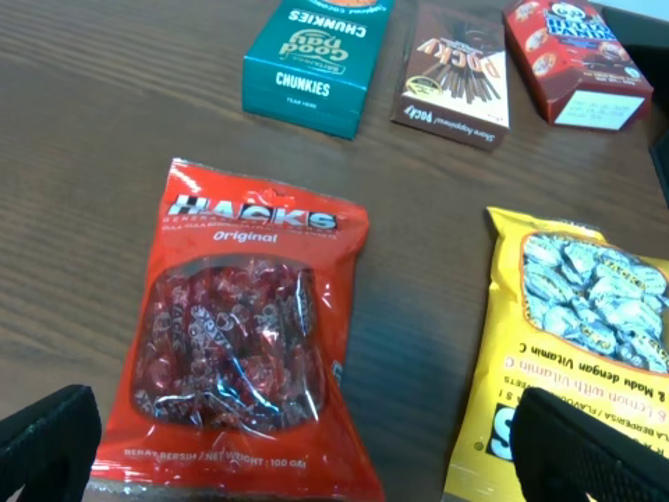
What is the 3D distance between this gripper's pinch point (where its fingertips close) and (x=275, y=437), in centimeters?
7.4

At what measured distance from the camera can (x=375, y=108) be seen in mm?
334

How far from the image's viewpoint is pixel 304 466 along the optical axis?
157 mm

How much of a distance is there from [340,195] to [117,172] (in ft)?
0.432

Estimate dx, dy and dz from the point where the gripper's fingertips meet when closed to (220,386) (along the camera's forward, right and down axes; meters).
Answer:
(0.071, -0.035, 0.017)

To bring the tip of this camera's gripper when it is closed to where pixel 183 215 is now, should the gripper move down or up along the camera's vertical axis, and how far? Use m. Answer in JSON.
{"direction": "up", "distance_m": 0.052}

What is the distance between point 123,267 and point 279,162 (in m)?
0.114

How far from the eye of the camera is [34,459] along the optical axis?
71 millimetres

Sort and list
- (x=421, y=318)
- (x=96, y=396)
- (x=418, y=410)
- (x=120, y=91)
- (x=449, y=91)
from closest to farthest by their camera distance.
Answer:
(x=96, y=396)
(x=418, y=410)
(x=421, y=318)
(x=120, y=91)
(x=449, y=91)

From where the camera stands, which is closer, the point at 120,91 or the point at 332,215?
the point at 332,215

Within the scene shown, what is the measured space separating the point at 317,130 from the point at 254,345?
0.177 m

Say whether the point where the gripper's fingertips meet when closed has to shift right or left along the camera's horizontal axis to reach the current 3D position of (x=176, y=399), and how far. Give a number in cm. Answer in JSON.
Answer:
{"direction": "left", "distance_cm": 5.0}

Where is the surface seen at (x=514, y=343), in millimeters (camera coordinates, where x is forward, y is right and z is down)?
(212, 82, 42)

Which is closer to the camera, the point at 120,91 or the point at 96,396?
the point at 96,396

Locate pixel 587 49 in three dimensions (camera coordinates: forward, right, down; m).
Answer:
(0.359, 0.193, -0.154)

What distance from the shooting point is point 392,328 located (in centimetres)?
23.0

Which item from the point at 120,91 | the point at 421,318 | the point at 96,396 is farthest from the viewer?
the point at 120,91

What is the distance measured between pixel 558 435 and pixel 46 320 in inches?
8.07

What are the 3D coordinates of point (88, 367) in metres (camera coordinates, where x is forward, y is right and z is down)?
(0.188, -0.107, 0.050)

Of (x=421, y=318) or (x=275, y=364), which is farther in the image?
(x=421, y=318)

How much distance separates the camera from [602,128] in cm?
37.2

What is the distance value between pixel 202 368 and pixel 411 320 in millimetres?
111

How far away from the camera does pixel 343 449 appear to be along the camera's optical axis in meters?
0.163

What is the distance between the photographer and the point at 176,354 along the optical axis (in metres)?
0.171

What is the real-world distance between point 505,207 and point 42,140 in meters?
0.288

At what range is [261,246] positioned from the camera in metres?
0.203

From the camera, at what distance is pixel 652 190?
33.9cm
